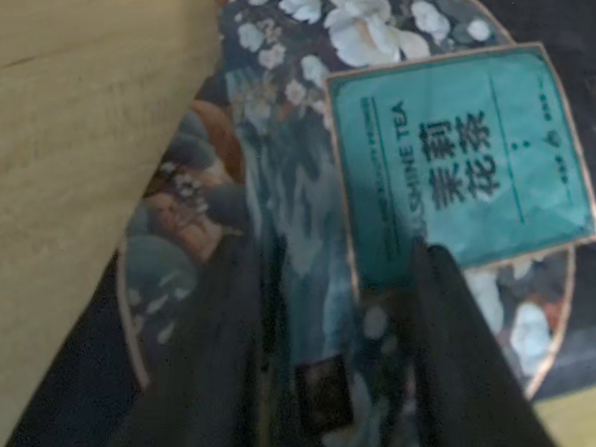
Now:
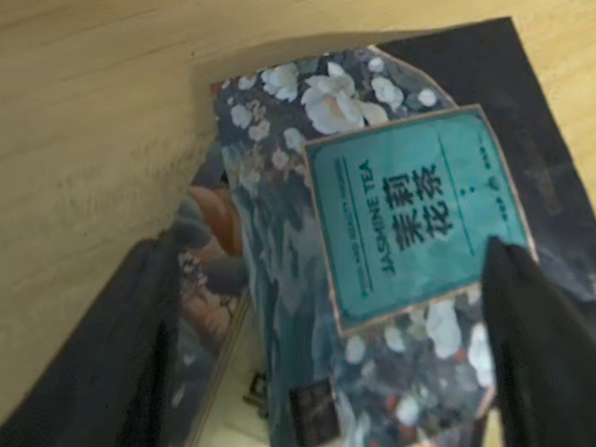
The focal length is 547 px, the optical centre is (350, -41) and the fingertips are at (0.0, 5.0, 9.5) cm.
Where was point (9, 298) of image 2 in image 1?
[53, 209]
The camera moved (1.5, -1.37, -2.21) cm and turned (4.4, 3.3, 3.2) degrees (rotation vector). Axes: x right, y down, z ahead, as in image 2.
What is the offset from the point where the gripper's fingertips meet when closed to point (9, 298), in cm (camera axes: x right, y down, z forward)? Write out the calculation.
Match in image 1: (53, 209)
Lens distortion: small
Corrected for the turn = (53, 209) rotated by (-4.4, -3.3, -3.2) degrees = (14, 290)
Parallax in y = 290 - 298 = -8 px, too small to triangulate
Estimated depth ≈ 11.8 cm
Right of the camera ≈ -7.4 cm
Down from the camera ≈ 6.9 cm
Offset = (right, down, depth) - fingertips = (-7.4, 6.9, 11.8) - (0.0, 5.0, 9.5) = (-7.4, 1.9, 2.3) cm
Would the fingertips close on that exact spot? no
